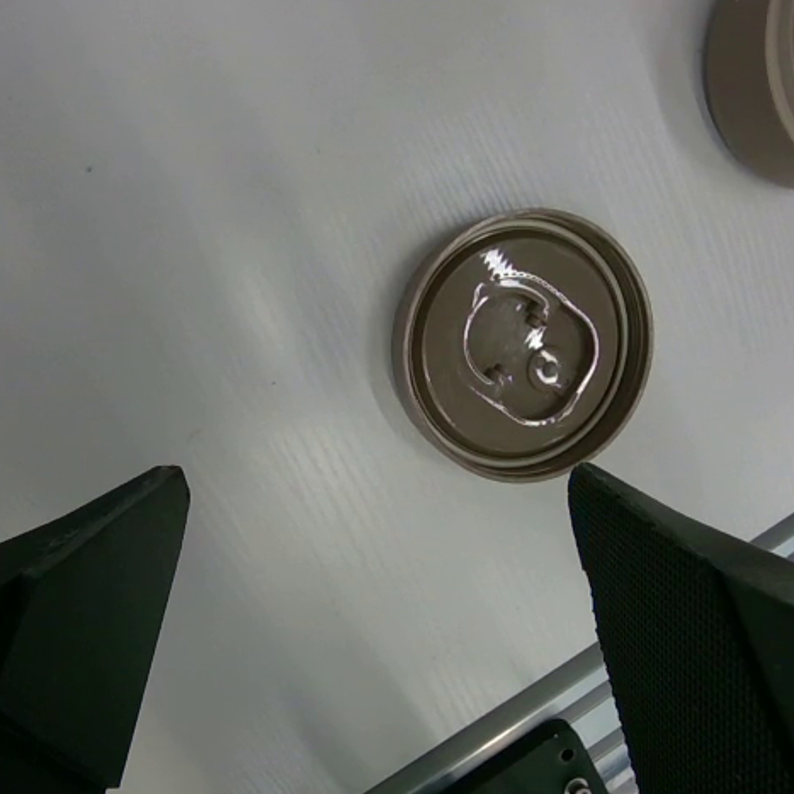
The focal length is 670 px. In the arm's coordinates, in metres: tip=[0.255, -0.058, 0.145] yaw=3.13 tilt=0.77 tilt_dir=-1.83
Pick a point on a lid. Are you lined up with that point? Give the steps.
Lid: at (522, 323)
Spot straight below the gripper: (301, 404)
Error right in the picture: about 0.097 m
Error up in the picture: about 0.033 m
Picture right, in the arm's axes = (cos(yaw), sin(yaw)) = (cos(3.13), sin(3.13)) = (-1.000, 0.012)
Picture up, in the arm's axes = (-sin(yaw), cos(yaw)) = (-0.012, -1.000)
Move = error right * picture right + error up * picture up = 0.097 * (-1.000, 0.012) + 0.033 * (-0.012, -1.000) = (-0.097, -0.032) m
Goal = tip + move = (0.255, -0.058) + (-0.097, -0.032) = (0.158, -0.090) m
Distance to move = sqrt((-0.097)^2 + (-0.032)^2) = 0.102 m
Lined up (within 0.02 m)? 0.102 >= 0.02, so no
